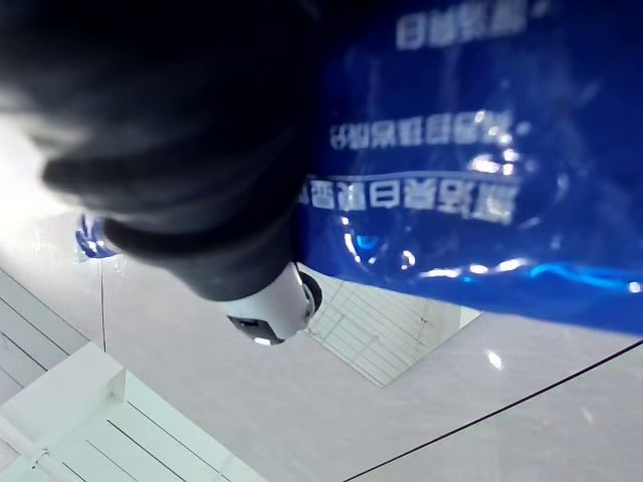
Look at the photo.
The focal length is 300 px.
Question: Which of the surface at column 68, row 175 or the surface at column 322, row 197 is the shorter distance from the camera?
Answer: The surface at column 68, row 175

Question: Could you check if the surface at column 597, row 298 is closer to the camera than 140 mm?
Answer: Yep

Question: If you measured straight from the surface at column 558, row 25 to the surface at column 62, row 191 with a ruler, what would you get in mm?
Answer: Roughly 146 mm

Question: The surface at column 62, row 191 is how far from the camera in mm?
Answer: Roughly 80 mm

Question: Need depth of the surface at column 380, row 132 from the camera. Report lengths in mm.
Answer: Roughly 91 mm

